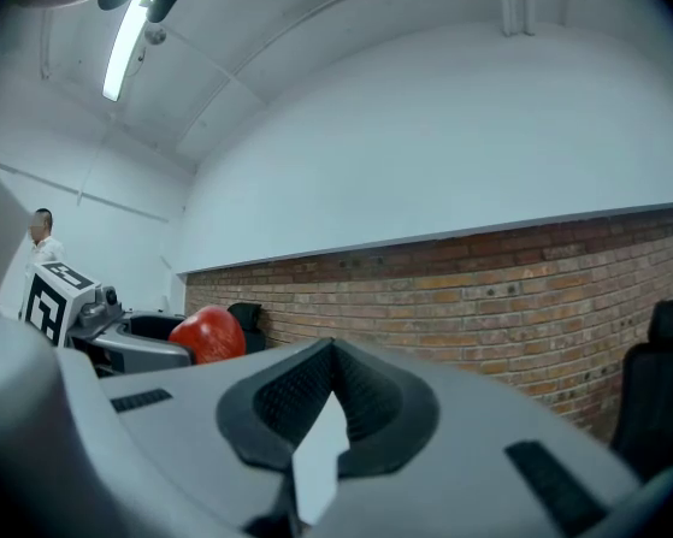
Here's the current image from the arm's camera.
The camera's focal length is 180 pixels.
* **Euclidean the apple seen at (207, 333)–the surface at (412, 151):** 84.9 centimeters
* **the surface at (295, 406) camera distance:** 7.7 centimeters
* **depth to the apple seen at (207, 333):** 15.0 centimeters
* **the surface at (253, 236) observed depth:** 101.6 centimeters
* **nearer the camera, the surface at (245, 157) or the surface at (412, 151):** the surface at (412, 151)
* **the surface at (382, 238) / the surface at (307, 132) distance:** 85.4 centimeters
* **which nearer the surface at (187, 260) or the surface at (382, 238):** the surface at (382, 238)
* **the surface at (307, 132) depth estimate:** 93.9 centimeters
